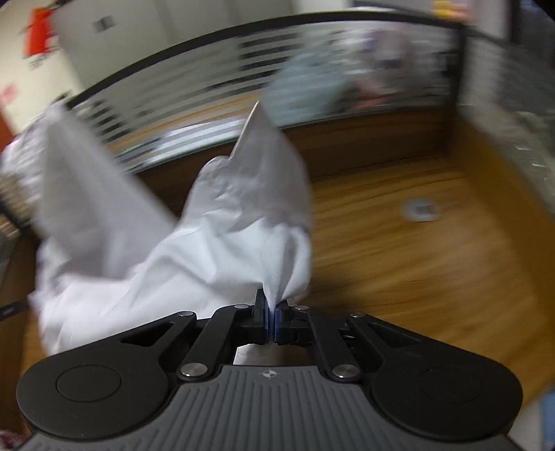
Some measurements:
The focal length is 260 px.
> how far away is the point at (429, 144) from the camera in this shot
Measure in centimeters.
56.5 centimeters.
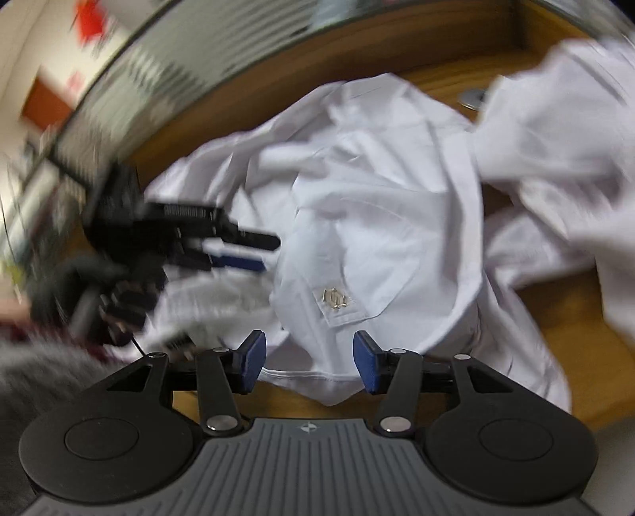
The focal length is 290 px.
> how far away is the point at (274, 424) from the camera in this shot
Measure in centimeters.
6.1 centimeters.
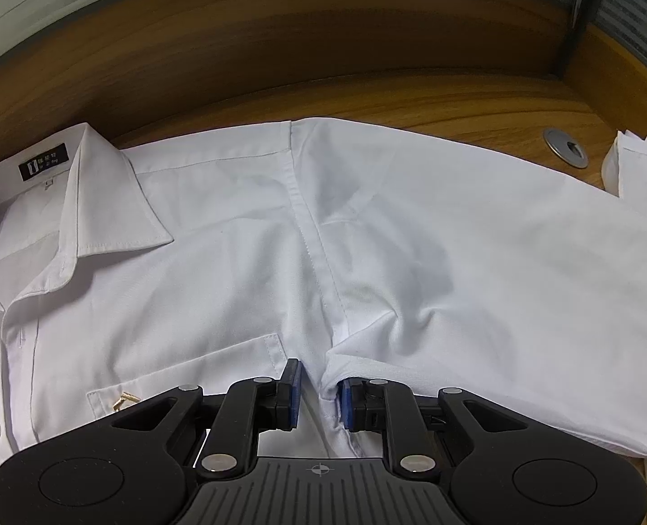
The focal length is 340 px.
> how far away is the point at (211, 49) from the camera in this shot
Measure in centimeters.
24.2 centimeters.
